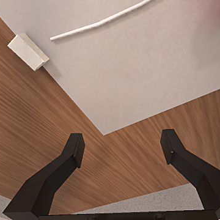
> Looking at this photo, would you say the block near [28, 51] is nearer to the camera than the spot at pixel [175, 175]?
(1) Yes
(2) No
1
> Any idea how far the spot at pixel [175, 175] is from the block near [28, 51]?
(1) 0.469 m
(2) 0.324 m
1
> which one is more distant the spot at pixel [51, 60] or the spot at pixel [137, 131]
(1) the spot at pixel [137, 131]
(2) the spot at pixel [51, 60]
1
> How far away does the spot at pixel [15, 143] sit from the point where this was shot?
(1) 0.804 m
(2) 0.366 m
2
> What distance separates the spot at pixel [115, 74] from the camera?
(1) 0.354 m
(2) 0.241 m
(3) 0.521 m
2
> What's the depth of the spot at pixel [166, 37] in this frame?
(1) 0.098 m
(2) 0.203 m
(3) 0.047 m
2
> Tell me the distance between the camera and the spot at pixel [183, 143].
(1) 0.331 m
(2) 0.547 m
1
